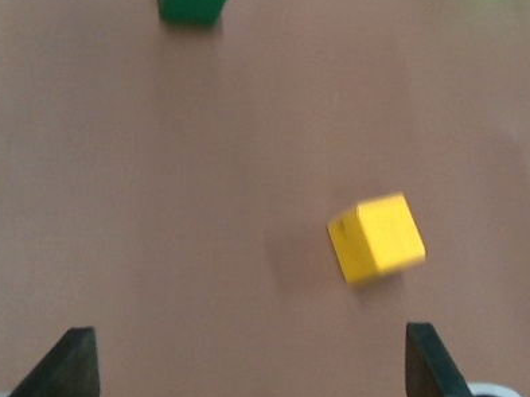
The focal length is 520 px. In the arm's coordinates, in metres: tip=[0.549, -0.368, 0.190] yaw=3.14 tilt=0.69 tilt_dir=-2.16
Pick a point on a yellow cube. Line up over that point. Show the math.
Yellow cube: pixel (377, 240)
Spot straight below the gripper: (141, 369)
Gap right in the image ≈ 0.156 m
Gap up in the image ≈ 0.087 m
Image right, in the arm's axes = (cos(yaw), sin(yaw)) = (cos(3.14), sin(3.14)) = (-1.000, 0.002)
Image up, in the arm's axes = (-sin(yaw), cos(yaw)) = (-0.002, -1.000)
Move = gap right · image right + gap up · image up = 0.156 · (-1.000, 0.002) + 0.087 · (-0.002, -1.000) = (-0.156, -0.087) m
New position = tip + move = (0.549, -0.368) + (-0.156, -0.087) = (0.393, -0.455) m
Length of the move = √((-0.156)² + (-0.087)²) = 0.179 m
Lined up already (within 0.02 m)? 0.179 ≥ 0.02, so no
